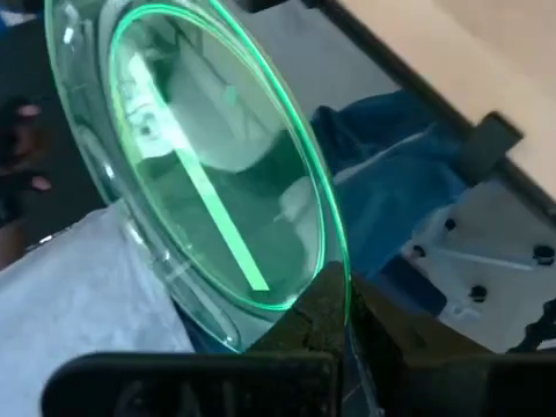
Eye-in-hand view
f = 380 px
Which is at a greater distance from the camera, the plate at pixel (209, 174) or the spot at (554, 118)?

The spot at (554, 118).

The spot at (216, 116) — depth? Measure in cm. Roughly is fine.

The camera is 14 cm from the spot at (216, 116).

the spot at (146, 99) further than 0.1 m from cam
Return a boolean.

True

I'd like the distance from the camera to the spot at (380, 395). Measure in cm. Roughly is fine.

7 cm.

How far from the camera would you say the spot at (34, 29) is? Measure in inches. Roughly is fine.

Somewhere near 104 in.

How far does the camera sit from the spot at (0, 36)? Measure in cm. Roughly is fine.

Depth: 263 cm.

